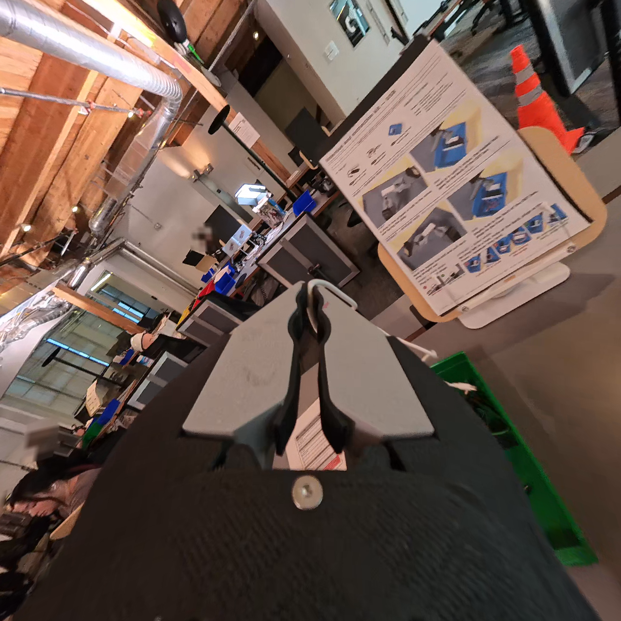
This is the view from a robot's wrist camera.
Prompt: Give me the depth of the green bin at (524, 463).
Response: 43 centimeters.

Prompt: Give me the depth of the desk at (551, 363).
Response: 48 centimeters.

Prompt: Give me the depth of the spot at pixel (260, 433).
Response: 7 centimeters.

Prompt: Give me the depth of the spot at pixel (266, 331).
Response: 10 centimeters.

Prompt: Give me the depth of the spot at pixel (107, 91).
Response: 381 centimeters.

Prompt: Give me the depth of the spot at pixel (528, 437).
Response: 45 centimeters.

